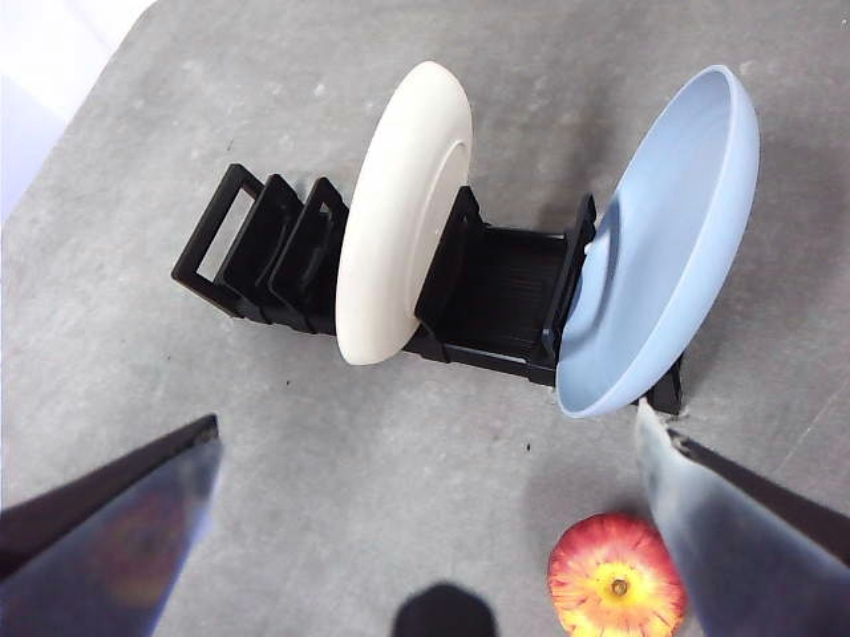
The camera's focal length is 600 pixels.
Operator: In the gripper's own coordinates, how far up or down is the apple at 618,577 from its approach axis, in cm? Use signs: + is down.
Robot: 15.9
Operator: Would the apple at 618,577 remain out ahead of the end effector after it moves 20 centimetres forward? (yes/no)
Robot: no
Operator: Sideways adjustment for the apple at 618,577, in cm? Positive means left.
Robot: -9.2
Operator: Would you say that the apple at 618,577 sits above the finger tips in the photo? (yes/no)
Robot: no
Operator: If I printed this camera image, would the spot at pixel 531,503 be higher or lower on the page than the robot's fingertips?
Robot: lower
